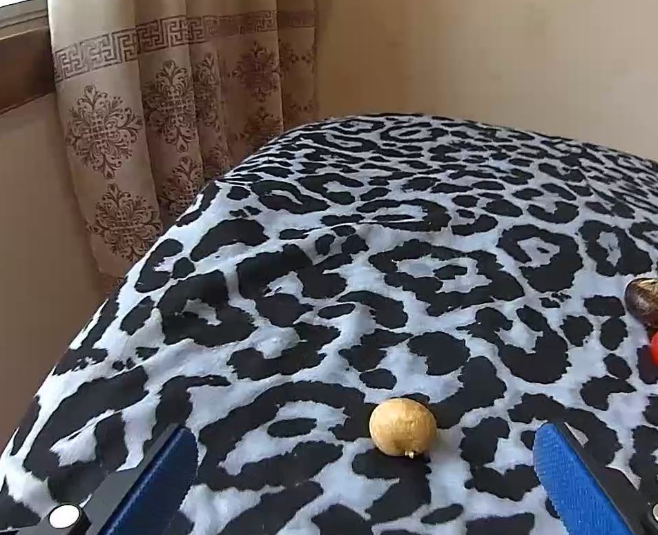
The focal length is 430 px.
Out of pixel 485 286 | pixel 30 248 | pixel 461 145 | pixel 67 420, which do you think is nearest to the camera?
pixel 67 420

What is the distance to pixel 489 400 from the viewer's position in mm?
193

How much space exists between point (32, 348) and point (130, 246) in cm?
24.2

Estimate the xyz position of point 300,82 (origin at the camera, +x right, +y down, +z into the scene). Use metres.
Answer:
(-0.093, -0.553, 1.187)

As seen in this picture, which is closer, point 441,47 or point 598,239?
point 598,239

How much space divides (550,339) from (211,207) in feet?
0.829

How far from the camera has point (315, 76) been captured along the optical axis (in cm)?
124.9

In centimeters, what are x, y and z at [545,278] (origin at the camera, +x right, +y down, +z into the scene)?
(15.0, 0.6, 26.9)

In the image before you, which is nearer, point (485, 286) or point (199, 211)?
point (485, 286)

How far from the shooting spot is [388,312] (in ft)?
0.808

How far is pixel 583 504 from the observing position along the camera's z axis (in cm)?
7.0

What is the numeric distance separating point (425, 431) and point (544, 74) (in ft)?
3.914

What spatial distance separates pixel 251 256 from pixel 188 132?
44.9 cm

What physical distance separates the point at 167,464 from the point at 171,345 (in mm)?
137

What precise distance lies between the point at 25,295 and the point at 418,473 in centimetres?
65.3

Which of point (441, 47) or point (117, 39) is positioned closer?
point (117, 39)

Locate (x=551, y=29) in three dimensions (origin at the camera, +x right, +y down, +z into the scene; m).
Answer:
(0.595, -0.683, 0.932)

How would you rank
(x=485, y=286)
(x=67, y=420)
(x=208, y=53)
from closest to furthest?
(x=67, y=420) < (x=485, y=286) < (x=208, y=53)

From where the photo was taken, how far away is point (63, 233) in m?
0.613

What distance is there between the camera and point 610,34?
86.4 cm

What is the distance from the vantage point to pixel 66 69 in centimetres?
49.5

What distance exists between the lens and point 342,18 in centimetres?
111.8

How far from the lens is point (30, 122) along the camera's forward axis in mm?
503
